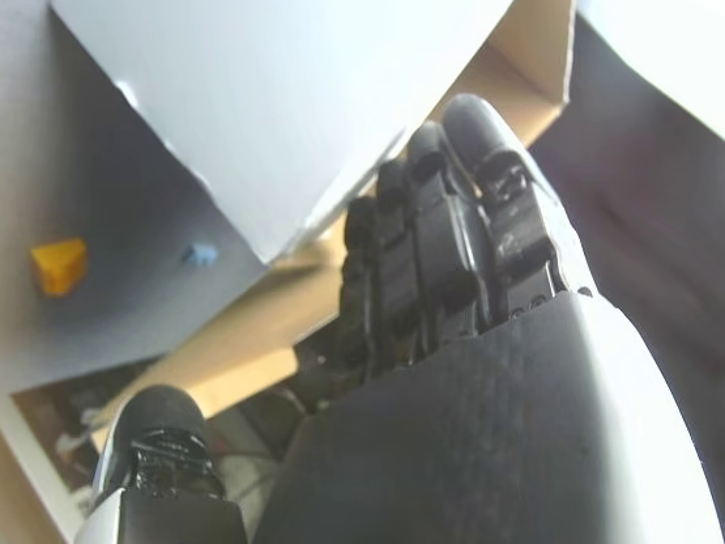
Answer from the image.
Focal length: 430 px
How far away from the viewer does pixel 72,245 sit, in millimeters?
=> 311
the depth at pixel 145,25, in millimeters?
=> 171
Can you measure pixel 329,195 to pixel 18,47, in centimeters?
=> 18
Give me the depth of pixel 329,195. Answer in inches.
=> 6
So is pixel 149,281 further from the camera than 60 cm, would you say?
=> No
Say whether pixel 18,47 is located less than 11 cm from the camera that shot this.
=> No
